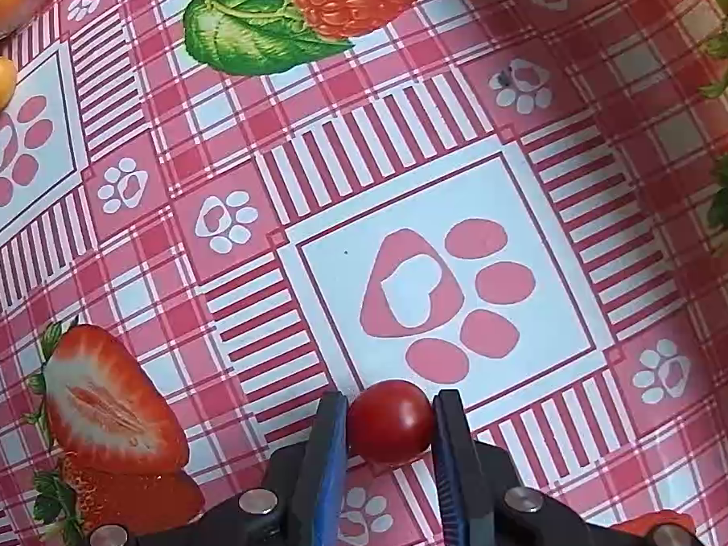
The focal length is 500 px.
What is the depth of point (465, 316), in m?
0.14
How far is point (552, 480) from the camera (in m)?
0.13
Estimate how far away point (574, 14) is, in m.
0.14
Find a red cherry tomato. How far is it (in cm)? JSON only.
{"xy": [392, 424], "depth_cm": 11.4}
